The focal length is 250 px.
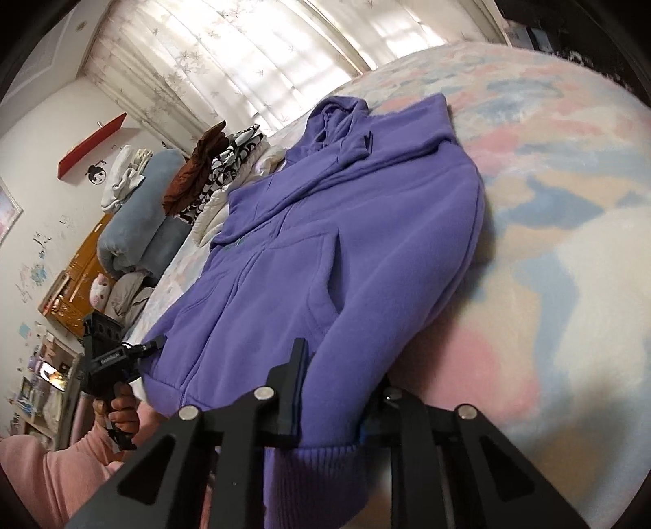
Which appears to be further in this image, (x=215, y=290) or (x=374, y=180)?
(x=215, y=290)

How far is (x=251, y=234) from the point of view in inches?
15.66

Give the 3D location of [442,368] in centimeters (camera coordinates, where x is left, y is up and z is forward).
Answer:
(-5.8, -4.4, 11.0)

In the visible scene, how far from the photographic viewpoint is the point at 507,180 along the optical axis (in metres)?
0.151

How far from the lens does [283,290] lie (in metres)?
0.208

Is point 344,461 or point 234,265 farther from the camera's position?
point 234,265

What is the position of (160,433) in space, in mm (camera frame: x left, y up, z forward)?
(50, -46, 52)

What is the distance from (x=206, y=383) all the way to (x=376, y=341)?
0.161 metres

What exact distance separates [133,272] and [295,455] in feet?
4.035

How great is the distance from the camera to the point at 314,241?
0.235 metres

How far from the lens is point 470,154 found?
0.204m

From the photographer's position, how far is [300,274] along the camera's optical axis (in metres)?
0.211

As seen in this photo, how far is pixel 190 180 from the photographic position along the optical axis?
1.779 feet

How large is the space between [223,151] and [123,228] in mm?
608

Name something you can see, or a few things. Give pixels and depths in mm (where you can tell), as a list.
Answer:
- hoodie [325, 228]: 240 mm
- bed cover [569, 203]

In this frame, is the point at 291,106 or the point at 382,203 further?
the point at 291,106

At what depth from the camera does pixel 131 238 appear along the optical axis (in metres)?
0.797

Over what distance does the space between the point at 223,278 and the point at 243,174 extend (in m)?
0.388
